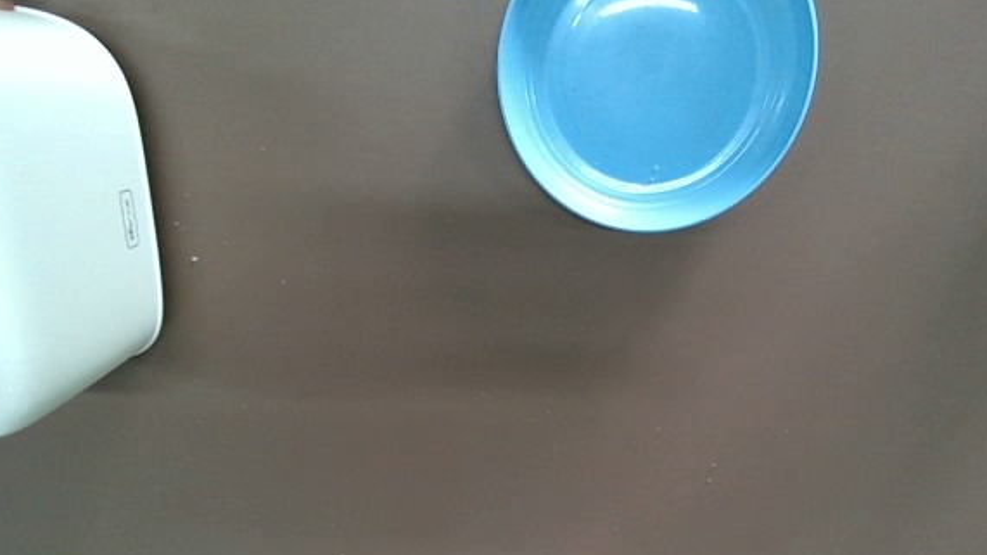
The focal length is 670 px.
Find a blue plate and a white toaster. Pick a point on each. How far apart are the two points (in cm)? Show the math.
Blue plate: at (657, 76), depth: about 43.3 cm
White toaster: at (66, 268), depth: about 38.2 cm
Difference in the image plane: about 37.4 cm
Depth difference = 43.3 - 38.2 = 5.1 cm
Total distance = sqrt(difference in the image plane^2 + depth difference^2) = sqrt(37.4^2 + 5.1^2) = 37.7 cm
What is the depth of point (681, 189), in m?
0.456
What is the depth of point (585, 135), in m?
0.448
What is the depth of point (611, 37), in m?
0.423
